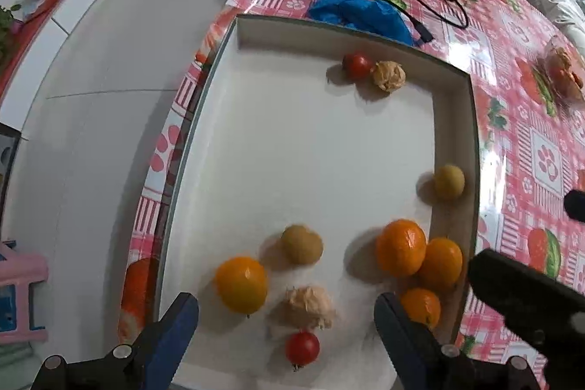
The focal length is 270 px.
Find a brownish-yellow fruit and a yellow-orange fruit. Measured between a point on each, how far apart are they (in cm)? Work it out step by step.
Brownish-yellow fruit: pixel (301, 244), depth ≈ 16.6 cm
Yellow-orange fruit: pixel (242, 286), depth ≈ 15.8 cm
Difference across the image ≈ 4.4 cm
Depth difference = 16.6 - 15.8 = 0.8 cm
Total distance = √(difference across the image² + depth difference²) = √(4.4² + 0.8²) = 4.5 cm
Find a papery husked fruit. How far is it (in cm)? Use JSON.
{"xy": [388, 74], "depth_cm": 17.8}
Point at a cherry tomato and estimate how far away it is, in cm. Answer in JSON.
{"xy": [357, 65], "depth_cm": 18.2}
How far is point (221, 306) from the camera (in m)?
0.19
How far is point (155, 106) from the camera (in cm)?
59.8
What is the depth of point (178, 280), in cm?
18.8
